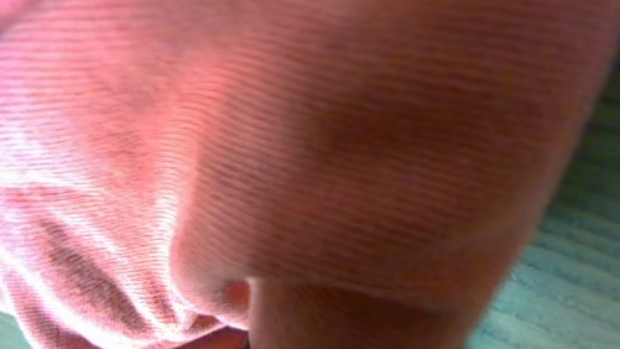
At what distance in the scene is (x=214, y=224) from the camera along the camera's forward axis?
3.49 inches

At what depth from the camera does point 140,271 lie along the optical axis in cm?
12.4

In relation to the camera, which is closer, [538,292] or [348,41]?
[348,41]

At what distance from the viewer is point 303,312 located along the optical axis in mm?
77

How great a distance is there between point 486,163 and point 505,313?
47 millimetres

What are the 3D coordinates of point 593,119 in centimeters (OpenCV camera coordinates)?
(5.1, -1.0, 7.2)

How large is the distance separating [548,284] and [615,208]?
23 millimetres

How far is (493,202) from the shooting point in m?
0.075

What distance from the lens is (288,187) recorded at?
80mm

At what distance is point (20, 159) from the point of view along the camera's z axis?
0.118 metres

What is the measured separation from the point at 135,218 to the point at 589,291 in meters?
0.116

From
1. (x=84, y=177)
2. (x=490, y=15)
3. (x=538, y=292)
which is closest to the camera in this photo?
(x=490, y=15)

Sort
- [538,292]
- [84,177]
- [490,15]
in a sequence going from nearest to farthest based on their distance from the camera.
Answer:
[490,15]
[538,292]
[84,177]

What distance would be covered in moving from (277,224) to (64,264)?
0.096 metres

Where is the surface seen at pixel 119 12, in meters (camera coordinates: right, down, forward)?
(-0.043, -0.036, 0.090)

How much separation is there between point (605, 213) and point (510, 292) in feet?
0.092

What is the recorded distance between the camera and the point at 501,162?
72 millimetres

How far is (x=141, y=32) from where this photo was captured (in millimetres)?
91

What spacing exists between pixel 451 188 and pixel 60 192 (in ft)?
0.373

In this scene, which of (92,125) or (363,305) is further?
(92,125)

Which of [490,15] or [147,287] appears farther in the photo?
[147,287]

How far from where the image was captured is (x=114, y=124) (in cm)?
10.4

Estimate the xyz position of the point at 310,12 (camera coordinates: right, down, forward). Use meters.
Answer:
(0.000, -0.029, 0.073)
